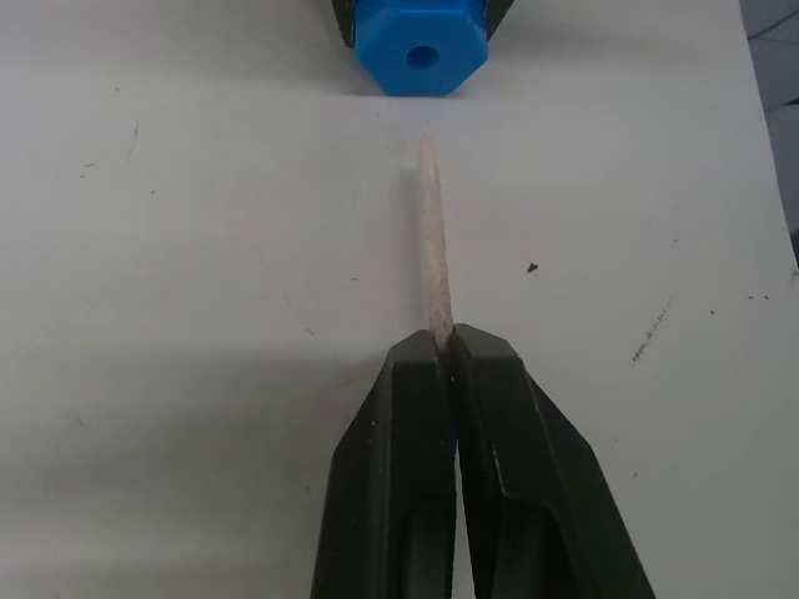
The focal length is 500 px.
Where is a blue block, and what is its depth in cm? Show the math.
Position in the image: (420, 46)
Opposite edges: (355, 48), (487, 48)
Size in the image = 487 − 355 = 132 px
True size ≈ 3.0 cm
Depth = focal length × true size ÷ size in the image = 500 × 3.0 ÷ 132 = 11.4 cm
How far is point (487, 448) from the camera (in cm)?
6.4
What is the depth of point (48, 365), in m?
0.104
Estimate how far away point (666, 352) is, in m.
0.116
